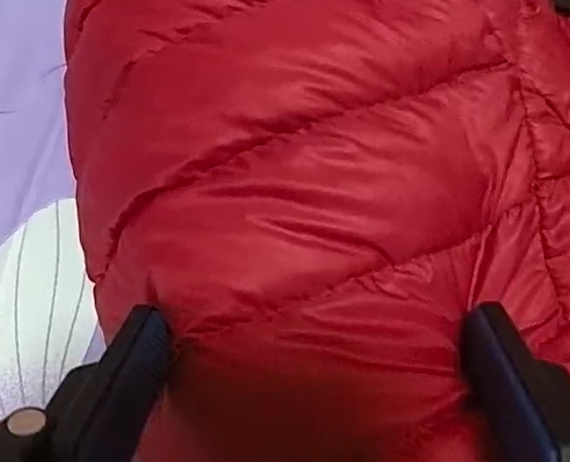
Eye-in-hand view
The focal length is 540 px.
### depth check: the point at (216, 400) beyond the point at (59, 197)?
no

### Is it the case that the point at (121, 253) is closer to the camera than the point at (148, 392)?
no

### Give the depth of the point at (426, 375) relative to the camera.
4.1 inches

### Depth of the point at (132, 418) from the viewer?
3.6 inches

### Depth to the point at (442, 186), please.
4.4 inches

